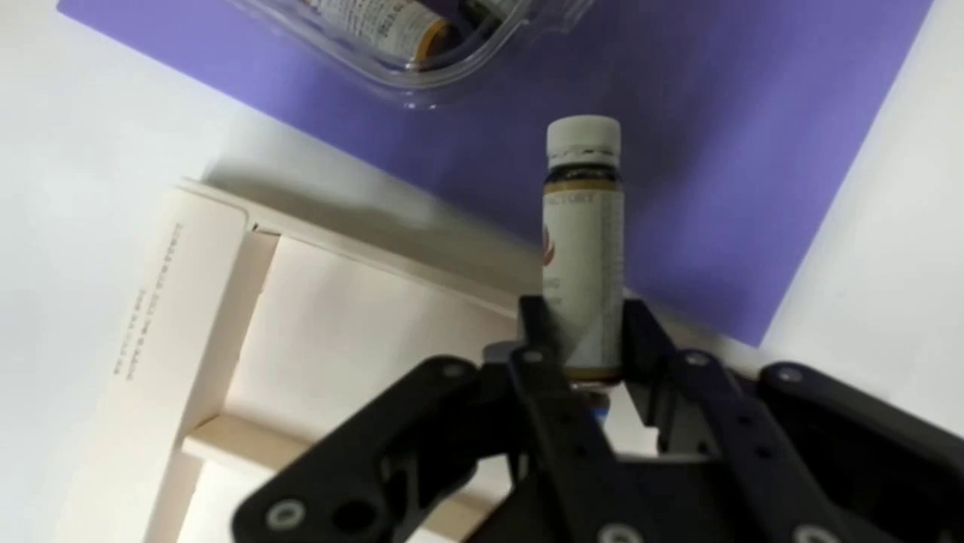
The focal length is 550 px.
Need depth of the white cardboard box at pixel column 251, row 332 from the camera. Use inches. 9.0 inches.
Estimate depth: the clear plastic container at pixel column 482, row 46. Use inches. 8.4 inches.
